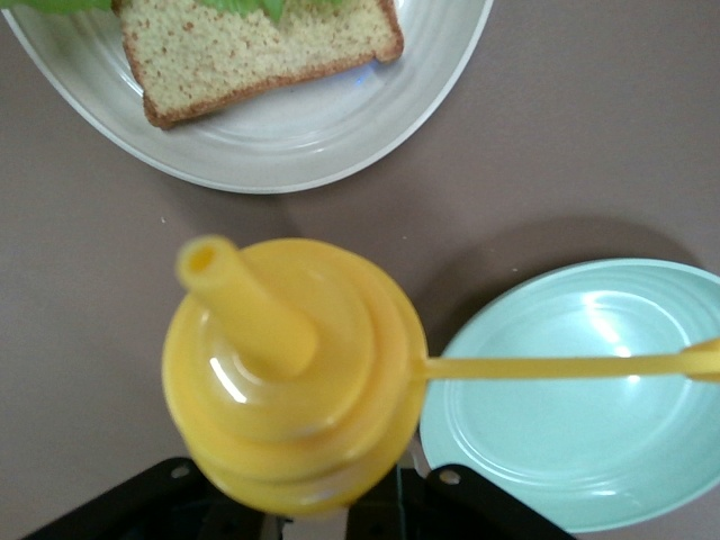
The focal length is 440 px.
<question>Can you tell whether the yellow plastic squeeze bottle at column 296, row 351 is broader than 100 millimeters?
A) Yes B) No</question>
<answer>B)</answer>
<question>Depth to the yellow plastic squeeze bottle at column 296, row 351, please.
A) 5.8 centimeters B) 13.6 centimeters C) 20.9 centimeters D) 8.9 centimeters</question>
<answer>D)</answer>
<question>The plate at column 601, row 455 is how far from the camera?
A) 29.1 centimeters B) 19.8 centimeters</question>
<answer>A)</answer>
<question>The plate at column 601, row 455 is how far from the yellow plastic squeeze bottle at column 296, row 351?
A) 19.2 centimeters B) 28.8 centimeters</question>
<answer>B)</answer>
